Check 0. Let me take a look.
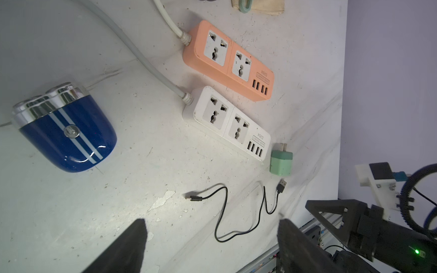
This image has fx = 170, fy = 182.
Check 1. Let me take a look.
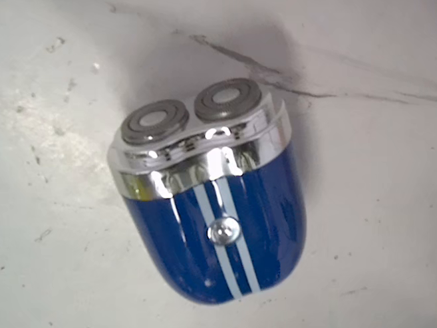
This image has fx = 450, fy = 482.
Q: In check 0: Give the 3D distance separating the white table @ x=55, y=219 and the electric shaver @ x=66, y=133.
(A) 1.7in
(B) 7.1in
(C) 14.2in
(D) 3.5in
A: D
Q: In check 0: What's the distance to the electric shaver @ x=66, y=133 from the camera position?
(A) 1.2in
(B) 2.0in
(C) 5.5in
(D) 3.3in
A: C
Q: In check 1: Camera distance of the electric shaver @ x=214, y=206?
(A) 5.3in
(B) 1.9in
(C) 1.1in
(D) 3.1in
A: A
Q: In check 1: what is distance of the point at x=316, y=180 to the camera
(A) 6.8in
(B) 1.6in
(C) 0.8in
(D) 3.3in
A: A
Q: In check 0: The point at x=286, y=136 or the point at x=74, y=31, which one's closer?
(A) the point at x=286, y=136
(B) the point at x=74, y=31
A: B
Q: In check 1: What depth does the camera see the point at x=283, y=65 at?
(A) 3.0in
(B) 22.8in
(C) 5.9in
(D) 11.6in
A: C
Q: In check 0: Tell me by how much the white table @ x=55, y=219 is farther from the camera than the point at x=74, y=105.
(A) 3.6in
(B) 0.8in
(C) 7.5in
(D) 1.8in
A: B
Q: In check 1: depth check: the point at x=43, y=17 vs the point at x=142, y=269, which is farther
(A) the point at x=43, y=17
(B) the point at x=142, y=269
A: B
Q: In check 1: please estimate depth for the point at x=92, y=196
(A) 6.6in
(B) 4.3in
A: A
